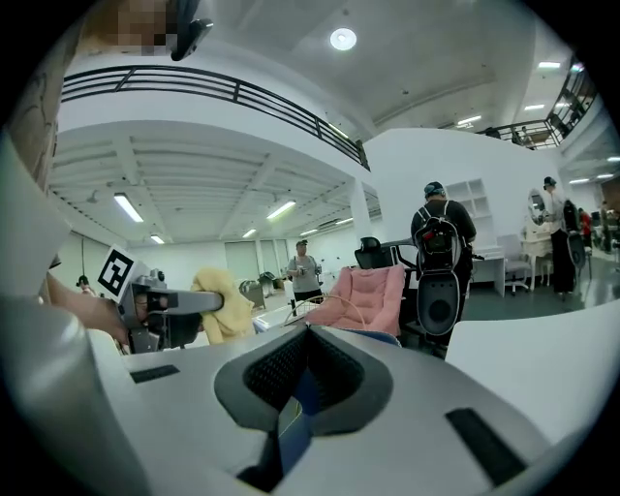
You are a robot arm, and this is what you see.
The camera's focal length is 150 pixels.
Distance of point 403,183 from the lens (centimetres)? ~258 cm
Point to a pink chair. 364,295
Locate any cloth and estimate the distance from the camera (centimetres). 233,315, 20 cm
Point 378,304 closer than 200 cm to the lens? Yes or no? yes
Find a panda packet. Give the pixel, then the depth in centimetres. I can't spot any panda packet.
